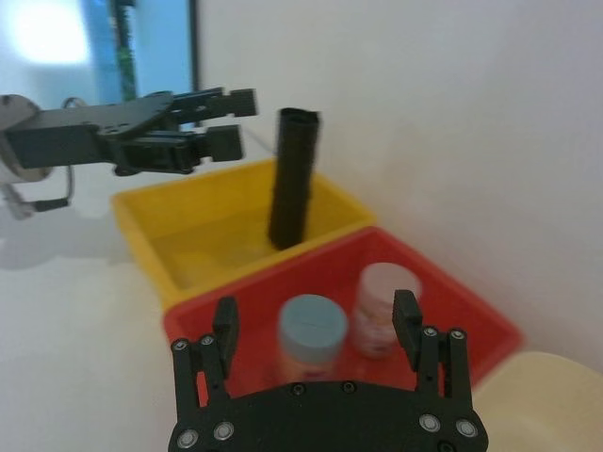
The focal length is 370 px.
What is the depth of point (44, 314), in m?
0.343
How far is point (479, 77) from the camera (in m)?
0.332
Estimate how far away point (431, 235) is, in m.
0.421
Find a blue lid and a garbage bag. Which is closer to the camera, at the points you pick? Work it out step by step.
Blue lid: pixel (311, 328), depth ≈ 26.9 cm
Garbage bag: pixel (293, 179), depth ≈ 38.1 cm
Depths: 26.9 < 38.1
Closer: blue lid
